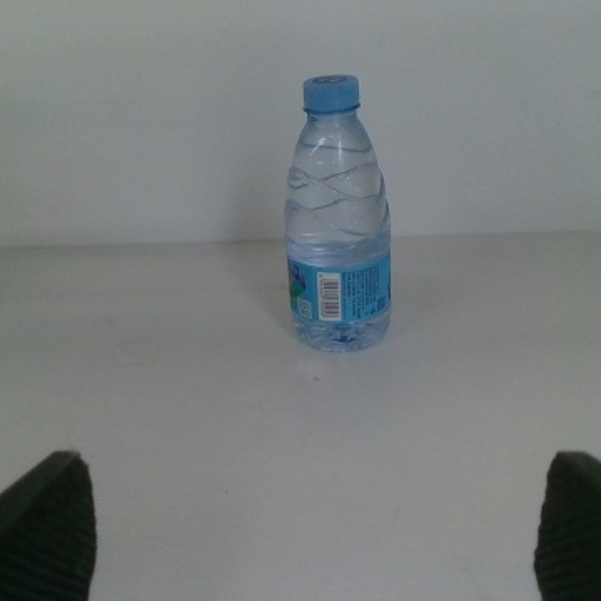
Q1. Which side would I find the bottle located at [336, 189] on relative to my fingers, left or right? Answer in JSON.
A1. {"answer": "right"}

Q2. gripper pushed 5.5in where it points... still short of the bottle located at [336, 189]? Answer in JSON.
A2. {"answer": true}

